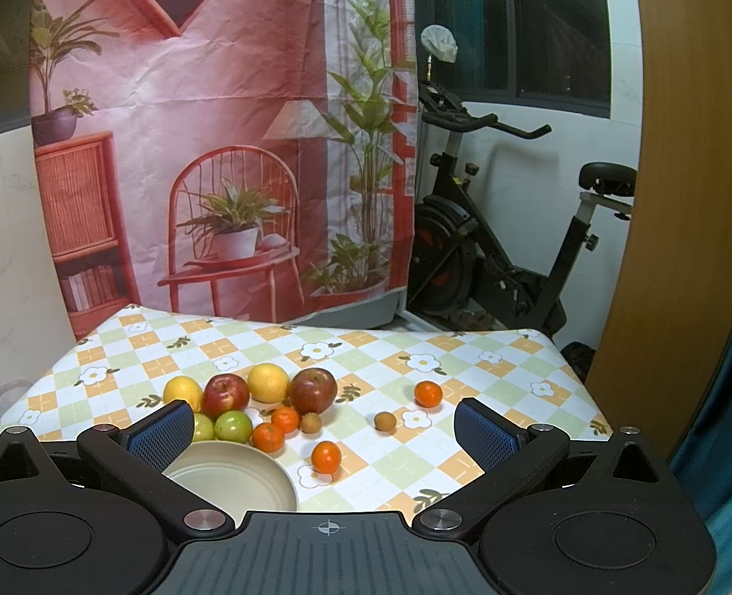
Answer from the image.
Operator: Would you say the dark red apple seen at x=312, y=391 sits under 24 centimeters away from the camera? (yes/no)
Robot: no
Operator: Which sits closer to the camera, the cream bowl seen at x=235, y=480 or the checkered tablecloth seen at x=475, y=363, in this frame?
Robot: cream bowl
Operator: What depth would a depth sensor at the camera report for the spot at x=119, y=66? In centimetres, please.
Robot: 73.2
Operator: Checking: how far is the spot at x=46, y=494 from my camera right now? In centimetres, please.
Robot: 4.8
